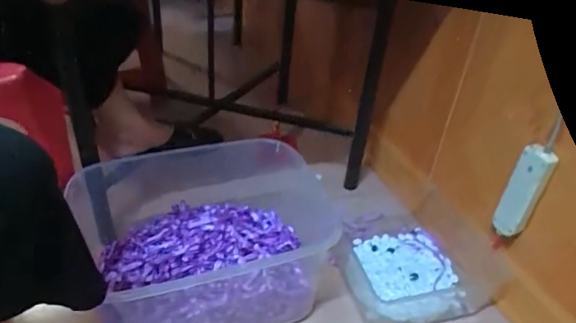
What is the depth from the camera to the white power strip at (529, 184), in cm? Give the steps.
Edges: (544, 146), (500, 235)
Physical size across the line of sight ≈ 18.4 cm
Size in pixels = √((544 - 500)² + (235 - 146)²) = 99 px
Focal length ≈ 470 px
Depth = focal length × physical size / size in pixels = 470 × 18.4 / 99 = 87.4 cm
